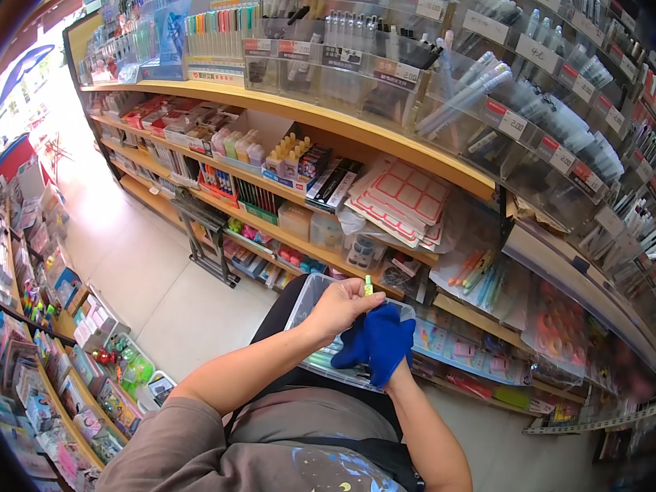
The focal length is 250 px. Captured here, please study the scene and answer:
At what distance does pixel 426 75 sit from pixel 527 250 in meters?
0.257

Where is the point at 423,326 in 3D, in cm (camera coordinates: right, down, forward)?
(26.4, 22.7, 64.6)

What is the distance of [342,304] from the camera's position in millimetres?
321

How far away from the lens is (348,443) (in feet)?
0.930

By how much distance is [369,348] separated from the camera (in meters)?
0.326

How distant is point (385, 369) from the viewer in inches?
11.88

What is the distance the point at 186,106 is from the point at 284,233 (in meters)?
0.570

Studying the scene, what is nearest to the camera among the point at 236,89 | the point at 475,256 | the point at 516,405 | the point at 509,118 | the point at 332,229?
the point at 509,118

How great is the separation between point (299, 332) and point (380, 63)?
350mm

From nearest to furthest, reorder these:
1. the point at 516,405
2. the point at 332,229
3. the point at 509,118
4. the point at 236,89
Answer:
the point at 509,118
the point at 236,89
the point at 332,229
the point at 516,405

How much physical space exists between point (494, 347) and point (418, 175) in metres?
0.581

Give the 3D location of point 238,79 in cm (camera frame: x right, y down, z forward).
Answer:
(-16.8, -30.6, 37.0)

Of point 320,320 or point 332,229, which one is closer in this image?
point 320,320

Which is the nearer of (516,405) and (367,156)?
(367,156)

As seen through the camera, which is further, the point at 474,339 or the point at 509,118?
the point at 474,339

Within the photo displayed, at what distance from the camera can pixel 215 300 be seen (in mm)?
1129

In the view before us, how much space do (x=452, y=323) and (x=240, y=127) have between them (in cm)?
80.5

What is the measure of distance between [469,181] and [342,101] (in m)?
0.209

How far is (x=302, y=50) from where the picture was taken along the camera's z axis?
271mm

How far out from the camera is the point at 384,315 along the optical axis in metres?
0.340

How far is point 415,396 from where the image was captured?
0.288 metres

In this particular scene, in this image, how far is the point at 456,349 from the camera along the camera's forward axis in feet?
1.996

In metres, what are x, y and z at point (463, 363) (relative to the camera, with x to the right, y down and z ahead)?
(0.386, 0.338, 0.594)
